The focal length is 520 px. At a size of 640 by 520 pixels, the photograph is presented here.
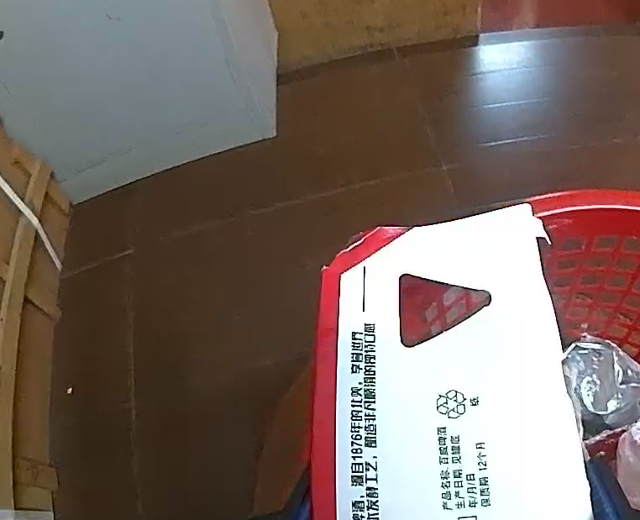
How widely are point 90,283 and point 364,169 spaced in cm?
54.4

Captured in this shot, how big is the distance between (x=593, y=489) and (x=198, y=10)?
83.3cm

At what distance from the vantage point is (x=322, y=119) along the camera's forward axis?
100.8cm

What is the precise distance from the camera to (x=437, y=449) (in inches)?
3.47

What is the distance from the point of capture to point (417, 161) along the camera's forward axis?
0.904 meters

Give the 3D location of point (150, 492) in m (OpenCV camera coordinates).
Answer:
(-0.267, 0.321, 0.681)

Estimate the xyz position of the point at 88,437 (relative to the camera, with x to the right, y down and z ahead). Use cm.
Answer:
(-39.3, 26.2, 75.3)

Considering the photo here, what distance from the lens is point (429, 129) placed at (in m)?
0.958

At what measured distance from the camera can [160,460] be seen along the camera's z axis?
2.303ft

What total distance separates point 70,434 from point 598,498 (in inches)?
34.19

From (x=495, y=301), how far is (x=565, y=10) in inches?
62.69

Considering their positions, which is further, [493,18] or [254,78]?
[493,18]

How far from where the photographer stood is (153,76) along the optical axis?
0.829m

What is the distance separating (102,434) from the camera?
2.454 feet

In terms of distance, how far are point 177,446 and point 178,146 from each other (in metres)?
0.551

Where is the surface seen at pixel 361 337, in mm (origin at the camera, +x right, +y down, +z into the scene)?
(9, 16, 109)

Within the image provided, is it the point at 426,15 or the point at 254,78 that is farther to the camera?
the point at 426,15

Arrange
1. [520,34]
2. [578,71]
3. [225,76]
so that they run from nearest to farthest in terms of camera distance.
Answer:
[225,76]
[578,71]
[520,34]

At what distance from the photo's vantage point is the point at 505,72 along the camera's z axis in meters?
1.037

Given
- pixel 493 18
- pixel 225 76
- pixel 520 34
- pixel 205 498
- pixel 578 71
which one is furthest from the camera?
pixel 493 18

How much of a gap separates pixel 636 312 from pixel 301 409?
214mm

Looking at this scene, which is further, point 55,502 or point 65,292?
point 65,292

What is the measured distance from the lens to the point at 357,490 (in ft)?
0.287
